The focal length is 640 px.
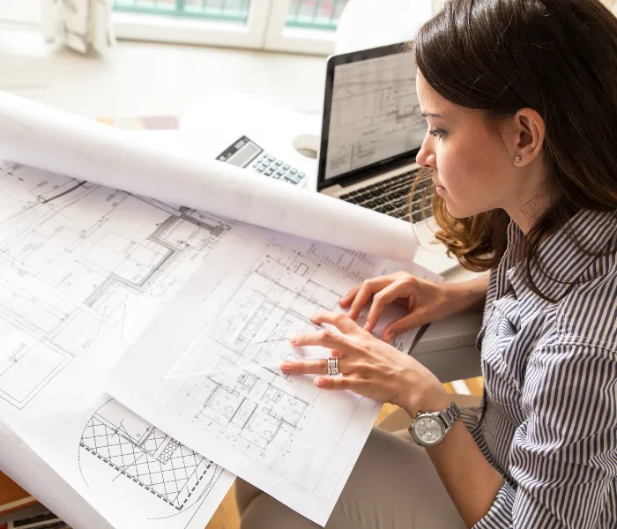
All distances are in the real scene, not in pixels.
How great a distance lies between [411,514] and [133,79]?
3.88 feet

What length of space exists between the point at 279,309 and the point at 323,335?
0.27 feet

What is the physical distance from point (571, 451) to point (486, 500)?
155 millimetres

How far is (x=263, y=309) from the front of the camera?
0.84 meters

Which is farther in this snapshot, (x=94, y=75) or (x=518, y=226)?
(x=94, y=75)

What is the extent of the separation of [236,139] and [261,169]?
9cm

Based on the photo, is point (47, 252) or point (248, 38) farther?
point (248, 38)

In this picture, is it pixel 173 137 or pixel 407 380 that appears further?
pixel 173 137

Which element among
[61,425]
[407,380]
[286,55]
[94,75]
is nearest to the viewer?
[61,425]

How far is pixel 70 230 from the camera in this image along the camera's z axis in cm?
88

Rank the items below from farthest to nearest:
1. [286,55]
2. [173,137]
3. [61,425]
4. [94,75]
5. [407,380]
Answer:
[286,55] > [94,75] > [173,137] > [407,380] > [61,425]

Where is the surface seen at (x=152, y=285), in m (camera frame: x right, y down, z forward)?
(-0.20, 0.03, 0.83)

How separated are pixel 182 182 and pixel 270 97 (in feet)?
2.60

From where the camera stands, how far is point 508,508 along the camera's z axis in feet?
2.54

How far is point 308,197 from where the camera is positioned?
93cm

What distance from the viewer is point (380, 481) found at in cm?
89

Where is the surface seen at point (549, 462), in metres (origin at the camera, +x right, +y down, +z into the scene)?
(0.27, 0.22, 0.71)

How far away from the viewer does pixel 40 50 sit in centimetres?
152

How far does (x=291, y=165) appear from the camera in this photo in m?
1.14

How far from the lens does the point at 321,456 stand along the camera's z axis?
704mm

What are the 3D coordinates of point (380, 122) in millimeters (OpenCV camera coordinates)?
(127, -251, 1129)

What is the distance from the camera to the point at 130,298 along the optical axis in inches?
31.8

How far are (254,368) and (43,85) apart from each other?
102 cm
